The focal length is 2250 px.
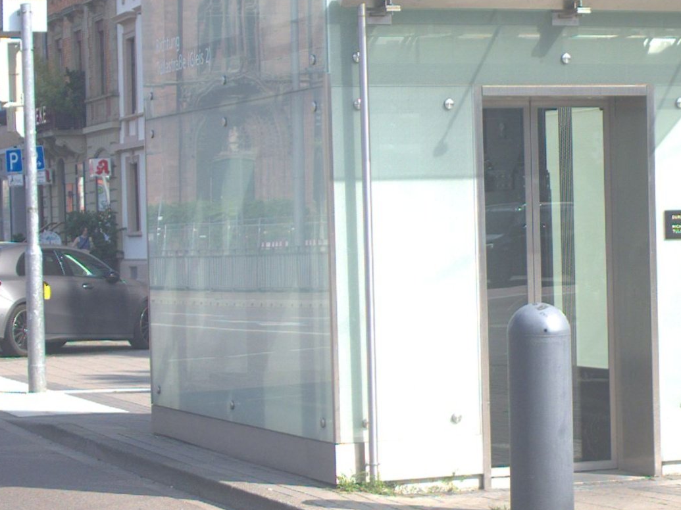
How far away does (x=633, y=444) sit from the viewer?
42.1 feet

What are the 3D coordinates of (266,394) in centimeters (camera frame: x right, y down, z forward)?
(-43, 81, 1316)

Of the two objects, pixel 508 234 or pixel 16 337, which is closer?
pixel 508 234

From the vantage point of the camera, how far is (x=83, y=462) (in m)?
15.4

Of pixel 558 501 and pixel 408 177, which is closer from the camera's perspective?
pixel 558 501

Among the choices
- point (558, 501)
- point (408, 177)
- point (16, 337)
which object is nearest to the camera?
point (558, 501)

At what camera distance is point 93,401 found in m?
20.9

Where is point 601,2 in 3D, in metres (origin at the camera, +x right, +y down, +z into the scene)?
(1.40, -1.35, 12.16)

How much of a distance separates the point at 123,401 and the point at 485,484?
30.5ft

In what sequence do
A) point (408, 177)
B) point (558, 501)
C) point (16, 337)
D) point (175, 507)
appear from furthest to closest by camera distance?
1. point (16, 337)
2. point (175, 507)
3. point (408, 177)
4. point (558, 501)

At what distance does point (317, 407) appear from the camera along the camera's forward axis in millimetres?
12294

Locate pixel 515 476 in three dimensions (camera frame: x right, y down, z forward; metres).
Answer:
(0.95, 1.19, 12.20)

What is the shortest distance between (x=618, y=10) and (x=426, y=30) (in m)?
1.15

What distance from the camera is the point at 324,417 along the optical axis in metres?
12.3

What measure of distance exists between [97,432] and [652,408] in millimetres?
5873

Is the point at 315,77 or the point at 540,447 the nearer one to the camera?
the point at 540,447

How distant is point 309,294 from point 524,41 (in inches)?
70.5

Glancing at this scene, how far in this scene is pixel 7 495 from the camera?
1361 cm

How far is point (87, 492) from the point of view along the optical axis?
13613 mm

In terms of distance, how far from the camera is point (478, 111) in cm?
1209

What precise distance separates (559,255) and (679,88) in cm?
114

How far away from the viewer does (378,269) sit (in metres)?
11.9

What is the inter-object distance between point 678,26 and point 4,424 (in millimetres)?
8219
